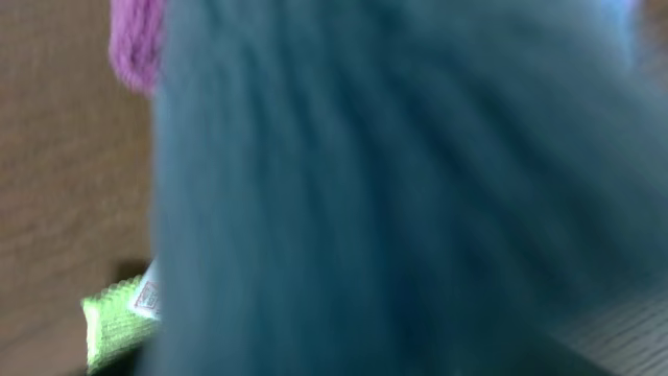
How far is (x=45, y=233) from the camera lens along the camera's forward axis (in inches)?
4.91

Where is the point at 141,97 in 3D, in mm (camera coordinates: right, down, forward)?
(-75, -35, 133)

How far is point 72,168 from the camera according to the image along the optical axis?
0.128 metres

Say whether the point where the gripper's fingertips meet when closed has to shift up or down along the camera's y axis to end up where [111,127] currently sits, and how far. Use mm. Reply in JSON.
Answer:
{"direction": "up", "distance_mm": 58}

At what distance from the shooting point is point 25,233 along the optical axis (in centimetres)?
12.4

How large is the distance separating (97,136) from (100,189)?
21 mm

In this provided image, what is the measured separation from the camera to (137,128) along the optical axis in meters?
0.132

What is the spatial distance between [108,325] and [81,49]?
10.6 cm

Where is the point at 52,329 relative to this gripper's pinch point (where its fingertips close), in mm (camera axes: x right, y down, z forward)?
(-101, 17, 27)

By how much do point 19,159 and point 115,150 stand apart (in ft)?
0.114

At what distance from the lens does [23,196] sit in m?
0.126

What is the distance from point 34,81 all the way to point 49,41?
17 mm

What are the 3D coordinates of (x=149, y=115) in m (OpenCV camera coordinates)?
(-0.071, -0.028, 0.133)

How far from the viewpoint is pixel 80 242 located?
0.126 metres

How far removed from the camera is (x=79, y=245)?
125 mm

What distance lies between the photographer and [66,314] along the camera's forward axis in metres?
0.123

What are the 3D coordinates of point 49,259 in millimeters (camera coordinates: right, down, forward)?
(-104, 27, 124)

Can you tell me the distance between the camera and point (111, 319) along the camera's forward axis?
118 millimetres

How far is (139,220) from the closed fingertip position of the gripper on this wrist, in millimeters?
83

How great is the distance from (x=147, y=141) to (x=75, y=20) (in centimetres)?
5.8
